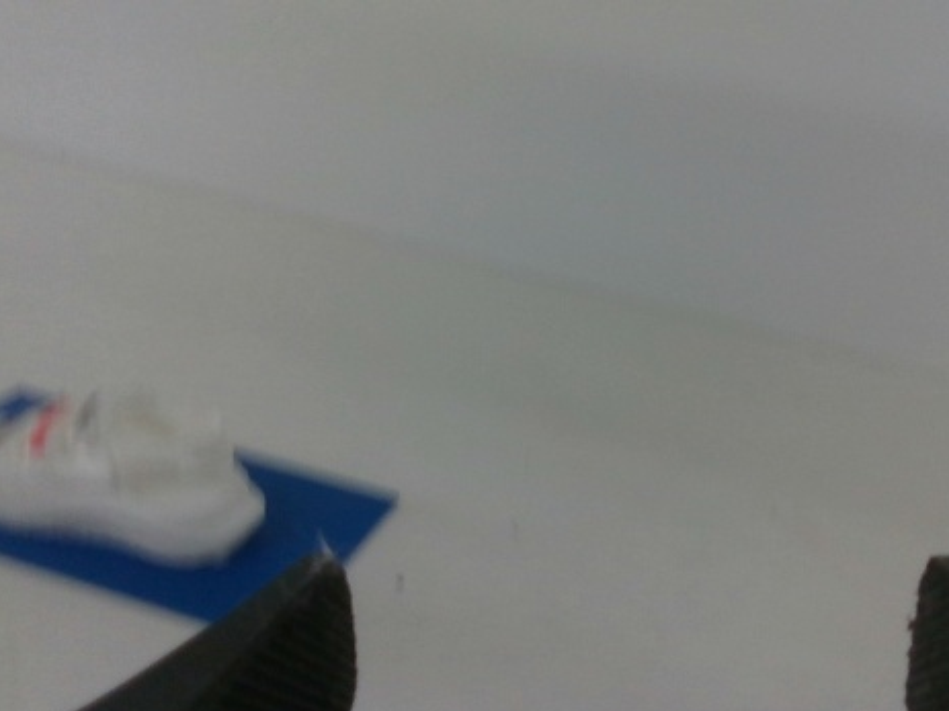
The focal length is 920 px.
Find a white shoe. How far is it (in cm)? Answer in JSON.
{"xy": [117, 472], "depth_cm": 35.1}
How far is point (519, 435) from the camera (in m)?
0.50
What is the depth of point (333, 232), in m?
0.72
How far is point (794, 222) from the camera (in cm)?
62.3
